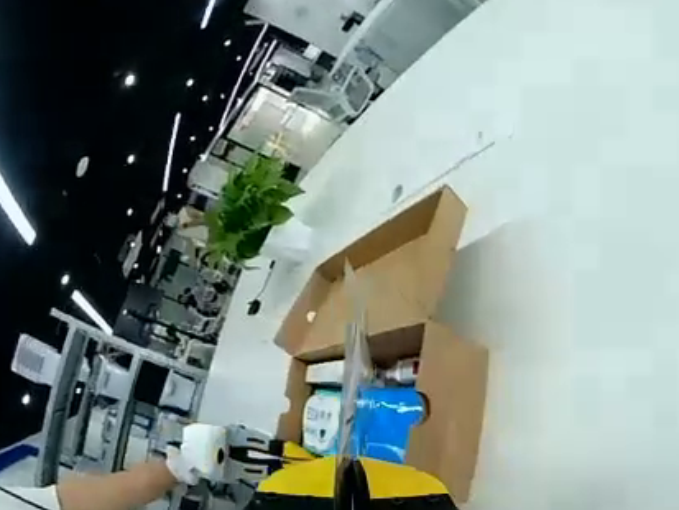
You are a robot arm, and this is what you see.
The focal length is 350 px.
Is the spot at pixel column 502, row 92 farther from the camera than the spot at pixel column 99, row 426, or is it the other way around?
The spot at pixel column 99, row 426
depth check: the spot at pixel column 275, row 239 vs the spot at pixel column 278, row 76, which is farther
The spot at pixel column 278, row 76
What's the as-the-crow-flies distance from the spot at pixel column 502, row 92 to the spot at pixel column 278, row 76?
19.9 feet
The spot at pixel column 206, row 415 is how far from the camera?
4.8 feet
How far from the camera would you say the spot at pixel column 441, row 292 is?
1.0 feet
